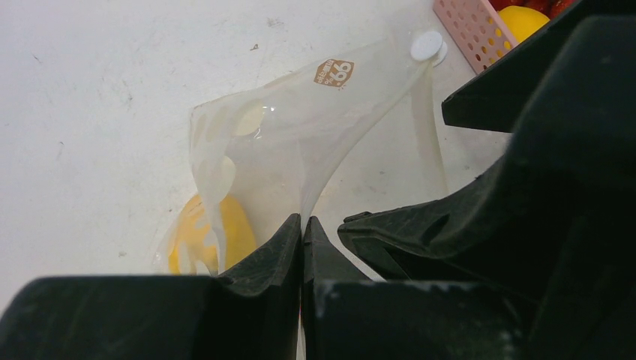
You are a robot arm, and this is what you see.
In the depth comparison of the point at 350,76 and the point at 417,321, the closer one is the point at 417,321.
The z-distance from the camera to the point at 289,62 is 38.4 centimetres.
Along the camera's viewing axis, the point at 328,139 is 36.9 centimetres out.
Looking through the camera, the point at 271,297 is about 6.1 centimetres away.
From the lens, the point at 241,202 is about 35.7 centimetres away.
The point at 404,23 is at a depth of 38.5 centimetres.
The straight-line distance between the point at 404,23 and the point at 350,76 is 9.3 centimetres.
